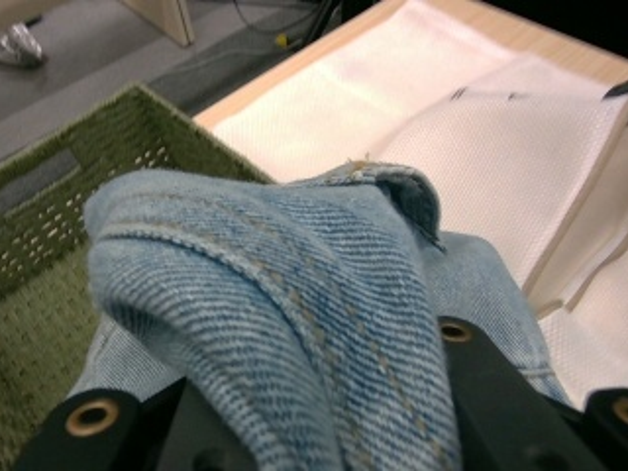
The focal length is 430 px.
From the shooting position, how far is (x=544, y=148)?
1.162ft

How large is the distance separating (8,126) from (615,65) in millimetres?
2014

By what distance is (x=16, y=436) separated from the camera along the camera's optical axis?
28.1 centimetres

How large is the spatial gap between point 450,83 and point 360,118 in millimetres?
135

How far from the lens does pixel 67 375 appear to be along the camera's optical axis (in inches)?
13.20

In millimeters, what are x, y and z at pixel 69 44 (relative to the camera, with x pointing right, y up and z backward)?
(-1209, 947, -1999)

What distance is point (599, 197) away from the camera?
1.421 ft

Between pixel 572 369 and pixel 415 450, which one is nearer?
pixel 415 450

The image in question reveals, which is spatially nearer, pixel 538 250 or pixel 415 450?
pixel 415 450

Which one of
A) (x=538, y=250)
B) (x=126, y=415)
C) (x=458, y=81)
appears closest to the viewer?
(x=126, y=415)

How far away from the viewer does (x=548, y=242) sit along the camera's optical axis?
329 millimetres

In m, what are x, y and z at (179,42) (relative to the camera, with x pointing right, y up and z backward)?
(-0.625, 0.897, -1.918)

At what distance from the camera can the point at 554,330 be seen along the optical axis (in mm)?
363

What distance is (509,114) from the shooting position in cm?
38.4

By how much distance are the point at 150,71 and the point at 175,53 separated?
0.15 metres

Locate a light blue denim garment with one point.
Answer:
[301,295]

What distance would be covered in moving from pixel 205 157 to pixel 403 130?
204mm

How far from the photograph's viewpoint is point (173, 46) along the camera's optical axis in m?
1.92
